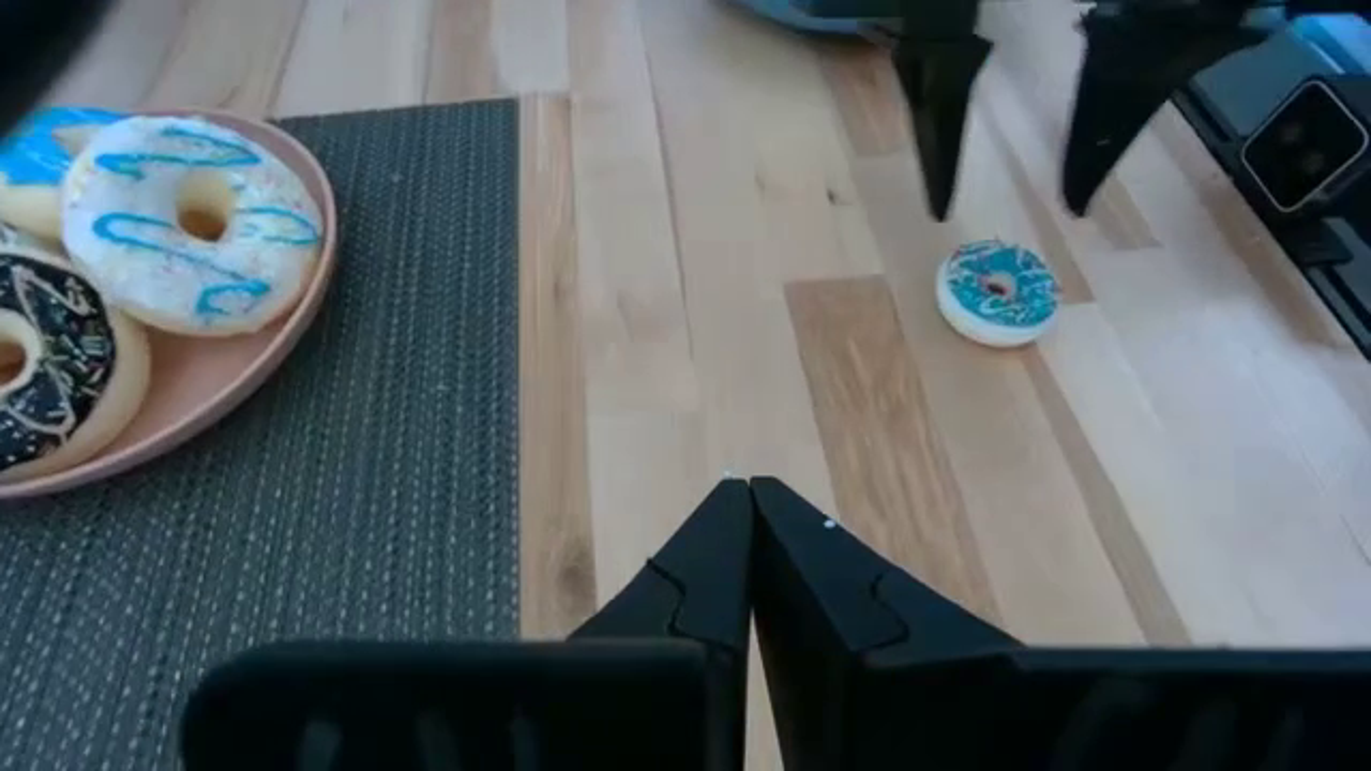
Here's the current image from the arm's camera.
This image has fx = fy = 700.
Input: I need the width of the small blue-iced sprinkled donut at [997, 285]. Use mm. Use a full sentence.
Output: Side to side, the width of the small blue-iced sprinkled donut at [997, 285] is about 47 mm.
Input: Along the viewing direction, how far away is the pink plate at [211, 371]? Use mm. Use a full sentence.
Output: The z-distance from the camera to the pink plate at [211, 371] is 270 mm.
